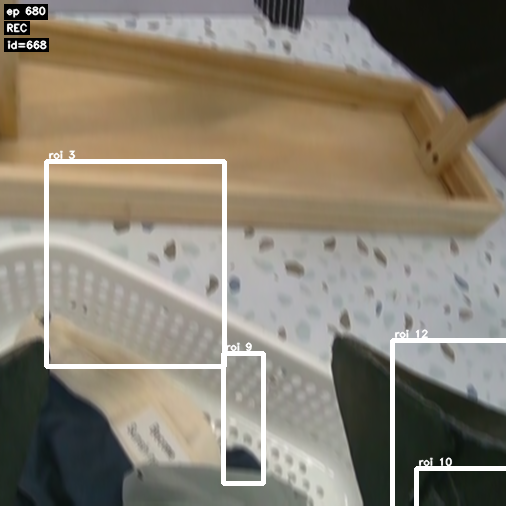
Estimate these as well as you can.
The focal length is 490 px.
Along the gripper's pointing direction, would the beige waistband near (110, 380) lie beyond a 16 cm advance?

nope

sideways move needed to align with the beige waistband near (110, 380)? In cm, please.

6.4 left

